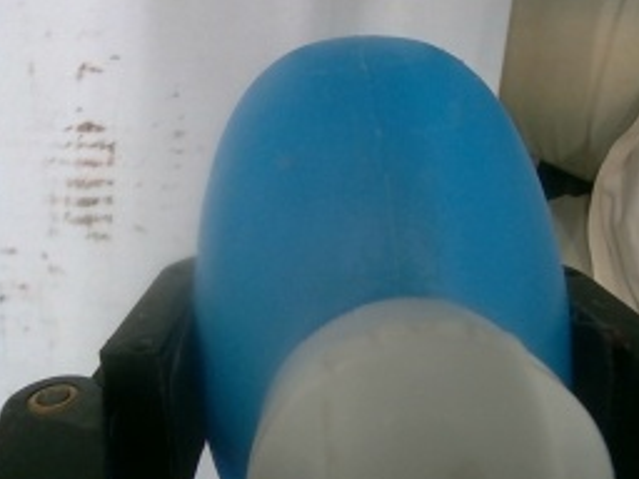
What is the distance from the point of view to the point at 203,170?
331 millimetres

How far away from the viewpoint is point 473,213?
0.249ft

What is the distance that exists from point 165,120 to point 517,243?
0.286 m

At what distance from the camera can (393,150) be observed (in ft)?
0.254

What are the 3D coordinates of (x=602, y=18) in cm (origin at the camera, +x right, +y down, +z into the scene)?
(22.5, -17.5, 43.5)

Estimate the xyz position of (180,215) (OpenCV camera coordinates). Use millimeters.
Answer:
(-86, -14, 335)

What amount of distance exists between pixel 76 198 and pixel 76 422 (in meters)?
0.302

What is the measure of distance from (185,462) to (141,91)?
290 millimetres

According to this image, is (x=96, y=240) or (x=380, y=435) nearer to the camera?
(x=380, y=435)

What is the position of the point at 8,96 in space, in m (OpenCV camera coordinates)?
(-0.188, -0.087, 0.328)

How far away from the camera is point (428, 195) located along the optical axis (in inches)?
2.94

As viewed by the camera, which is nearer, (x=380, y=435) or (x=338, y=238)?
(x=380, y=435)

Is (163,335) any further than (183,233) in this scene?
No

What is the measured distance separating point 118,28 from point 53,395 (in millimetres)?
302

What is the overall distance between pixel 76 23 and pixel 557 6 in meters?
0.368

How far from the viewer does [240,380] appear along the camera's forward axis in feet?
0.249

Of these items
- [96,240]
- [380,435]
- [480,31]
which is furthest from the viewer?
[96,240]

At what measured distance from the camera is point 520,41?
45.7 centimetres

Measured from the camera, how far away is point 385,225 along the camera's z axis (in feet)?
0.239

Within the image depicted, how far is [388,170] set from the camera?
7.6 centimetres

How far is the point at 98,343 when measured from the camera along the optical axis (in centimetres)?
34.8

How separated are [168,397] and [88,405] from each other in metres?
0.010

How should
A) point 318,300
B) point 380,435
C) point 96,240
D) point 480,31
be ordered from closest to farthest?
point 380,435, point 318,300, point 480,31, point 96,240
